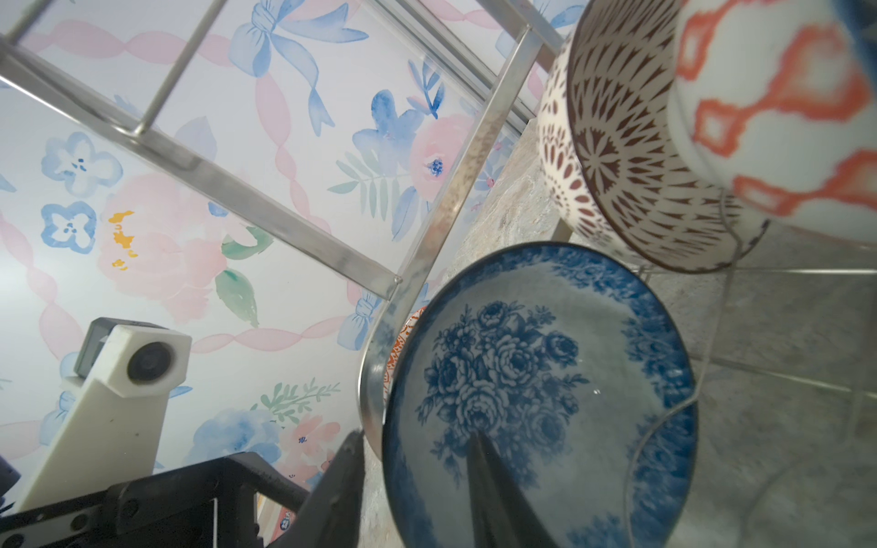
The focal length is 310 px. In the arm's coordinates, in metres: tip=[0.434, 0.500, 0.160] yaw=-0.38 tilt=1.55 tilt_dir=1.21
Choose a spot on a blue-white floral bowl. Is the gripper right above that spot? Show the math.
Blue-white floral bowl: at (543, 356)
Spot straight below the gripper: (411, 449)
Error right in the picture ≈ 0.026 m
Error up in the picture ≈ 0.053 m
Picture right, in the arm's axes = (cos(yaw), sin(yaw)) = (cos(-0.38), sin(-0.38)) = (0.929, -0.371)
Picture up, in the arm's axes = (-sin(yaw), cos(yaw)) = (0.371, 0.929)
Move = error right · picture right + error up · picture up = 0.026 · (0.929, -0.371) + 0.053 · (0.371, 0.929) = (0.044, 0.040) m
Goal = tip + move = (0.434, 0.500) + (0.044, 0.040) = (0.478, 0.540) m
Distance to move = √(0.044² + 0.040²) = 0.059 m
Lined up (within 0.02 m)? 0.059 ≥ 0.02, so no
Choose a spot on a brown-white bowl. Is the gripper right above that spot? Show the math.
Brown-white bowl: at (626, 191)
Spot straight below the gripper: (411, 449)
Error right in the picture ≈ 0.107 m
Error up in the picture ≈ 0.102 m
Picture right, in the arm's axes = (cos(yaw), sin(yaw)) = (cos(-0.38), sin(-0.38)) = (0.929, -0.371)
Picture up, in the arm's axes = (-sin(yaw), cos(yaw)) = (0.371, 0.929)
Move = error right · picture right + error up · picture up = 0.107 · (0.929, -0.371) + 0.102 · (0.371, 0.929) = (0.137, 0.055) m
Goal = tip + move = (0.434, 0.500) + (0.137, 0.055) = (0.571, 0.555) m
Distance to move = √(0.137² + 0.055²) = 0.148 m
Lined up (within 0.02 m)? 0.148 ≥ 0.02, so no
